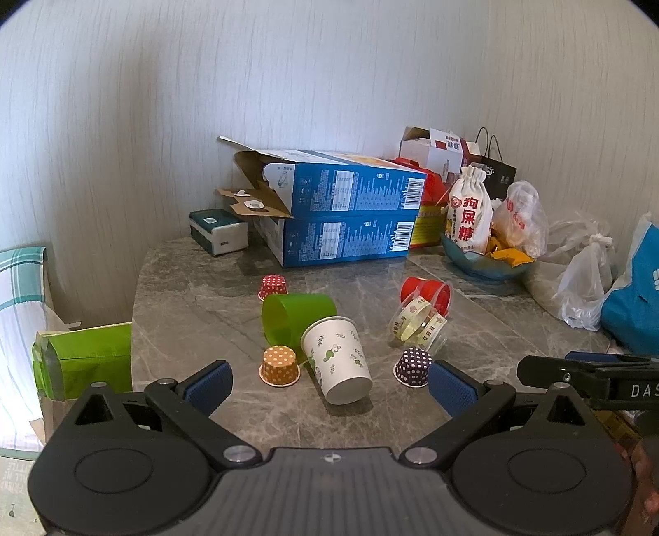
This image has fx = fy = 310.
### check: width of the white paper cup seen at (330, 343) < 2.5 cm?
no

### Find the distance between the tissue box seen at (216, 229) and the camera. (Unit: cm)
~59.7 cm

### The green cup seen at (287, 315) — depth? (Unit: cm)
~36.1 cm

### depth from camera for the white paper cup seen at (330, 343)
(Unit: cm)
~33.2 cm

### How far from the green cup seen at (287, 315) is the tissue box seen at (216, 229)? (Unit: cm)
~33.7 cm

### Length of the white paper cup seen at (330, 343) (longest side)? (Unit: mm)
~100 mm

